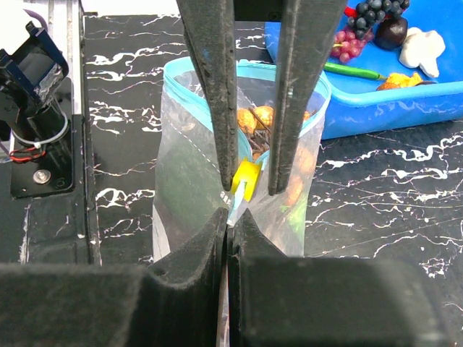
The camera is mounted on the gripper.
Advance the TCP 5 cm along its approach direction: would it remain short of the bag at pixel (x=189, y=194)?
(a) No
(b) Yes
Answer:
(a)
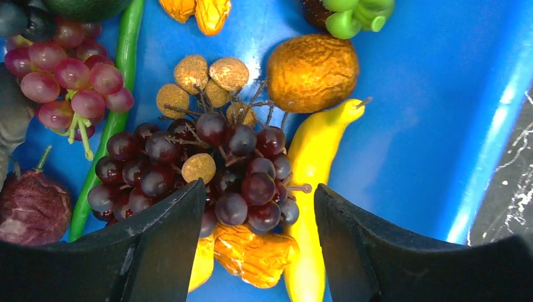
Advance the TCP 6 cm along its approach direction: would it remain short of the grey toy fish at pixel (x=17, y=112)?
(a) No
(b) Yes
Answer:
(a)
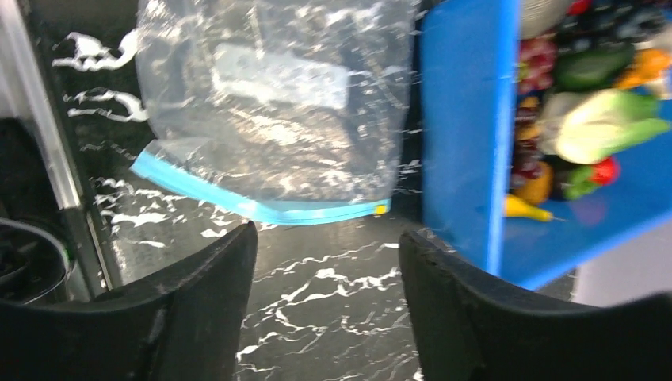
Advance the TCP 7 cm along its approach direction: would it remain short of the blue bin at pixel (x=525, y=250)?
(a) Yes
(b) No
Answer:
(a)
